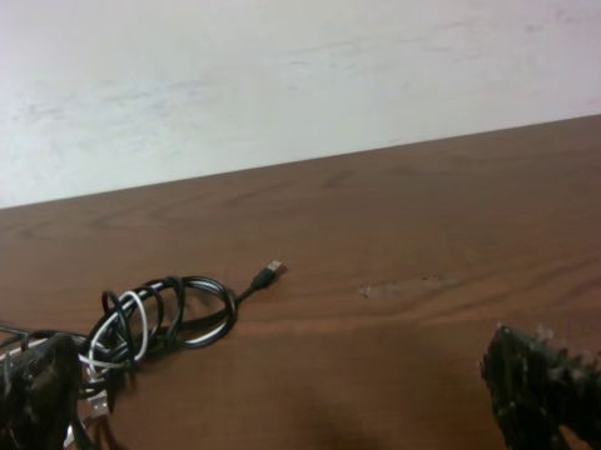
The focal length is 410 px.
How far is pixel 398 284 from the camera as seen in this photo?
0.358 m

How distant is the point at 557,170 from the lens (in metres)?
0.476

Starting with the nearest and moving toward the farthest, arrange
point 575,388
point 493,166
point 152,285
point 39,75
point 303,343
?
1. point 575,388
2. point 303,343
3. point 152,285
4. point 493,166
5. point 39,75

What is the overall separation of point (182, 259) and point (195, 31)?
0.300 meters

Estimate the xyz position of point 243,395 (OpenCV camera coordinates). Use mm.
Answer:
(-41, 121, 285)

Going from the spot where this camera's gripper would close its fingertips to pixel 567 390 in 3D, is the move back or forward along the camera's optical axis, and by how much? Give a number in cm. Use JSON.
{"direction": "back", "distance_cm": 2.3}

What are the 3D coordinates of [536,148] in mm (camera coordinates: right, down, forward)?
(298, -97, 531)

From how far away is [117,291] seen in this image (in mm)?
409

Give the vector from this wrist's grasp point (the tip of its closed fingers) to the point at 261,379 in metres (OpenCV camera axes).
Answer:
(-0.023, 0.078, 0.200)

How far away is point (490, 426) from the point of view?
0.802 ft

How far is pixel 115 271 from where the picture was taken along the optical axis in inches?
17.35

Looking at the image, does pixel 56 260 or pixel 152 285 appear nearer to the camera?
pixel 152 285

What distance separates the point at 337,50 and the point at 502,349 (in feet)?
1.677

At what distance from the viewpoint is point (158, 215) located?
0.538 metres

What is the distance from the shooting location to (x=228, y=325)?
34.0 centimetres

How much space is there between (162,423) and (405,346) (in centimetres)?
18.0

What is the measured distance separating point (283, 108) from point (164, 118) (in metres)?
0.173

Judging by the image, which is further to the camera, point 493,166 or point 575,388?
point 493,166

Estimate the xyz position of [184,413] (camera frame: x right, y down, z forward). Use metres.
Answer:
(-0.081, 0.132, 0.279)

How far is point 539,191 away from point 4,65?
699 mm

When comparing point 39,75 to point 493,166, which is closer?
point 493,166

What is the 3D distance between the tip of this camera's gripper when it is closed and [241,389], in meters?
0.216

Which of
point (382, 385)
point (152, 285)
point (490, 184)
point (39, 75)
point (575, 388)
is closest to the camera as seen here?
point (575, 388)

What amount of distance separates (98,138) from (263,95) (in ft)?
0.852

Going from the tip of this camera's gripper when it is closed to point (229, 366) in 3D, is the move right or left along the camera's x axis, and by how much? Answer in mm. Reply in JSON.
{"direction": "left", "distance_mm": 48}

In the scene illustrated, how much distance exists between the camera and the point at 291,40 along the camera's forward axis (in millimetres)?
525

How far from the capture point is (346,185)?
52.3 cm
